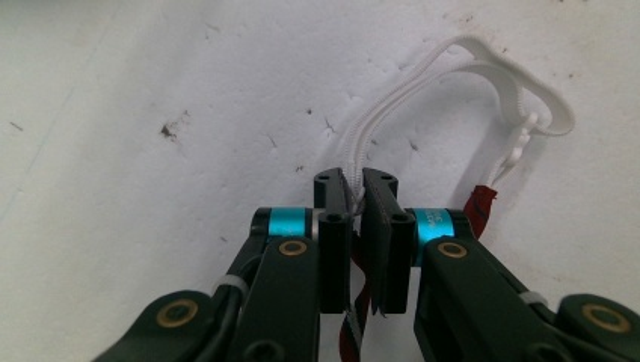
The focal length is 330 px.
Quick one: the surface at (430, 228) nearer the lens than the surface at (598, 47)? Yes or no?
Yes.
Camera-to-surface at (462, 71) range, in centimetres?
Roughly 11.6 cm from the viewpoint.
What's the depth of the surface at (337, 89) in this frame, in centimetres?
11.8 cm.
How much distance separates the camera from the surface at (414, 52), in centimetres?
11.7 cm, roughly.
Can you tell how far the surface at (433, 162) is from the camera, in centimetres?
It's about 11.6 cm away.
